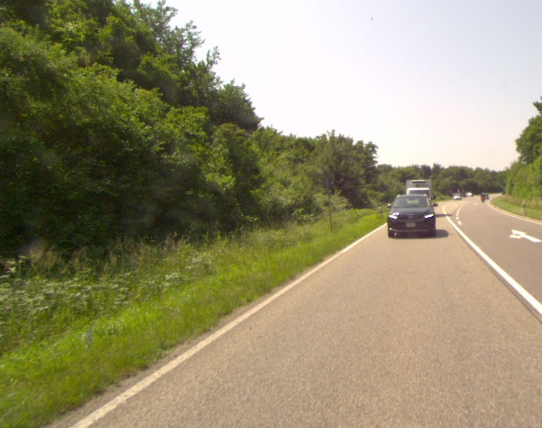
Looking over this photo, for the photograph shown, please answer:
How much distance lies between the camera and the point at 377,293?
792 cm

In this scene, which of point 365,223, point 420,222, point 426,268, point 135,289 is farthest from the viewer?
point 365,223

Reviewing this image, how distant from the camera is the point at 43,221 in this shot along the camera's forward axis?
1172cm

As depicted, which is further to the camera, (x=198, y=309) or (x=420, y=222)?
(x=420, y=222)

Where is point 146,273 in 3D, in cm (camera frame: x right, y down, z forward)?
(-215, 111, 989)

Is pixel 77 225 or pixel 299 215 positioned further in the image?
pixel 299 215

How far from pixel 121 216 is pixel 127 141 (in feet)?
6.57

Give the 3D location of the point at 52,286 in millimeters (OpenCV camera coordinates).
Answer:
(-3207, 1139, 8698)

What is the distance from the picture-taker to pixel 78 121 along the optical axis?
12.5 metres

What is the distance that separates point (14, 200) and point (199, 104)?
30500 millimetres

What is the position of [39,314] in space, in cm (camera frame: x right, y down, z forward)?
(-279, 130, 720)

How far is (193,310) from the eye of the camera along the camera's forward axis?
24.4 feet

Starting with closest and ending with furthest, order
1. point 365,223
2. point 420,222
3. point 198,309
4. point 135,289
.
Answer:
point 198,309
point 135,289
point 420,222
point 365,223

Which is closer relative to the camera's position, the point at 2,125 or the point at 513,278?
the point at 513,278

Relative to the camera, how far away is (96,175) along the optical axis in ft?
45.9

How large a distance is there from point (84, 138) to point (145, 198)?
6.75 ft

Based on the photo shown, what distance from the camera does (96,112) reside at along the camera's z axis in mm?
12951

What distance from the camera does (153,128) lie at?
1719 cm

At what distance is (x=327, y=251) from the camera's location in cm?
1369

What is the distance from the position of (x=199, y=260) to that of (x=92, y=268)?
2089mm

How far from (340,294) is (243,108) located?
133 ft

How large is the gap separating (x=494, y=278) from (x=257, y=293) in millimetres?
4453

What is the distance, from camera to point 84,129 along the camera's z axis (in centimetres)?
1304
